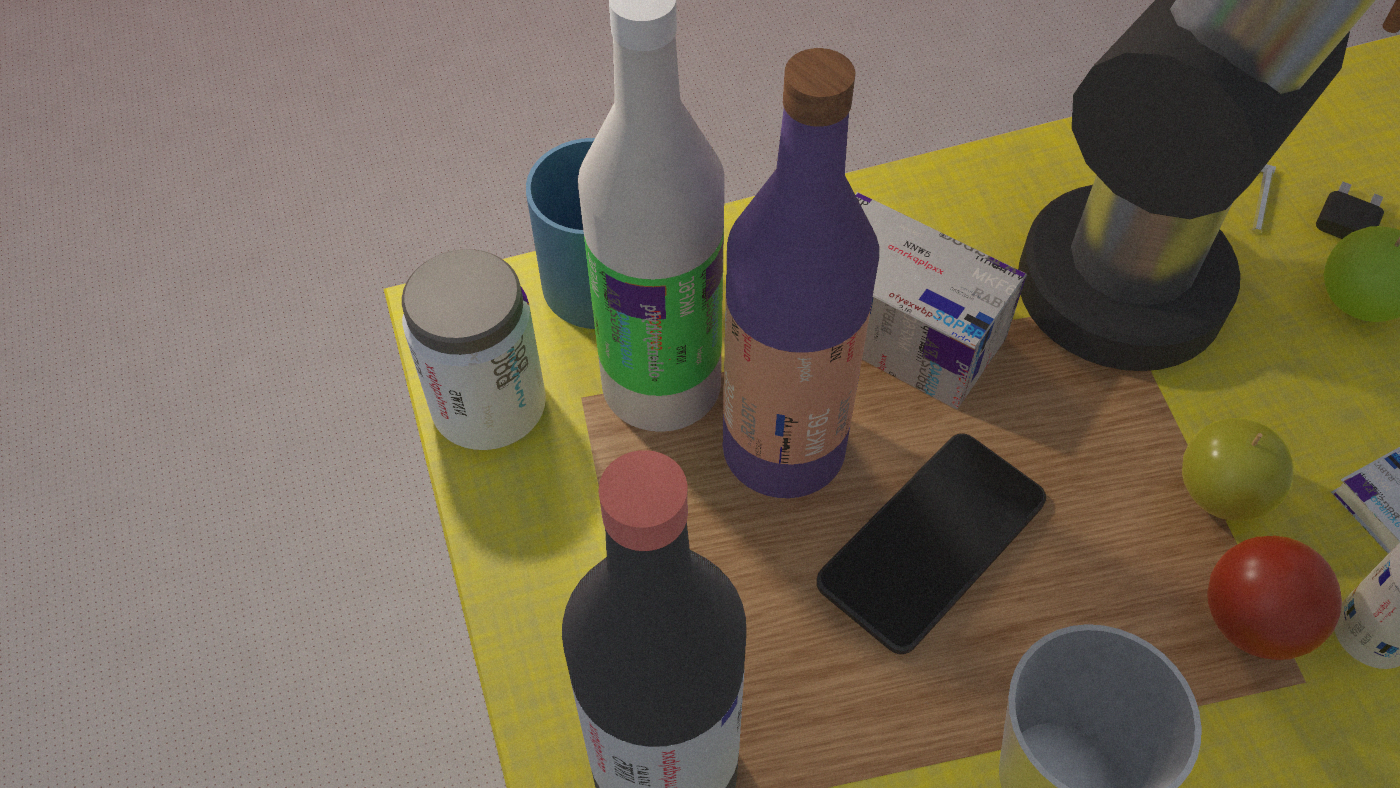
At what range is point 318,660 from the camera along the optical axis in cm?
155.1

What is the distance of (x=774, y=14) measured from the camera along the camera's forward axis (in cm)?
219.0

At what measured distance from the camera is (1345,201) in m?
0.89

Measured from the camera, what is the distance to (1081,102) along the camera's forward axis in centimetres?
70.8

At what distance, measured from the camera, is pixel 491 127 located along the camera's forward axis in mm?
2044

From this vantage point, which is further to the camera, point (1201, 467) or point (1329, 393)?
point (1329, 393)

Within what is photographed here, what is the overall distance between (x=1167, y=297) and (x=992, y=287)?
120 millimetres

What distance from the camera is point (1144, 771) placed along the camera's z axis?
64.5 cm

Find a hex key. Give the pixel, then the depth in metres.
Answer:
(1263, 198), 0.905 metres

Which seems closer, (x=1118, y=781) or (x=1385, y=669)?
(x=1118, y=781)

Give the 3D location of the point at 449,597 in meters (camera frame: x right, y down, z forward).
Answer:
(-0.308, 0.250, 1.596)

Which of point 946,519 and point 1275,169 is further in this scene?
point 1275,169

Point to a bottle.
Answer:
(654, 233)

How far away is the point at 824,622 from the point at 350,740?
3.070 ft

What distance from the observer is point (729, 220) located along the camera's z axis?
2.963ft

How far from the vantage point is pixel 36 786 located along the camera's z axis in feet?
4.82

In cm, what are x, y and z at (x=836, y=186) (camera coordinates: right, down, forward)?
(6.2, -9.5, 59.3)

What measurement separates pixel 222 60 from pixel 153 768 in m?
1.18

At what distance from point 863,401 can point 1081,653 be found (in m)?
0.23
